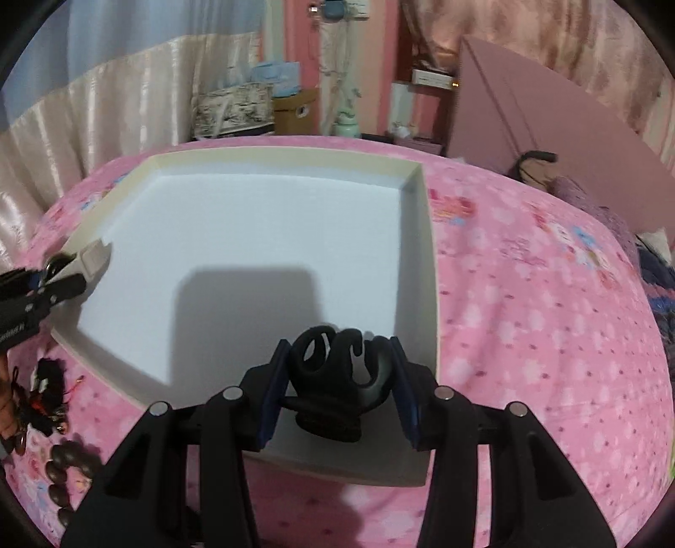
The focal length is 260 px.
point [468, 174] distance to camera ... 259mm
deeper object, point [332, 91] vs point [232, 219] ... point [332, 91]
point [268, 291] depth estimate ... 164mm
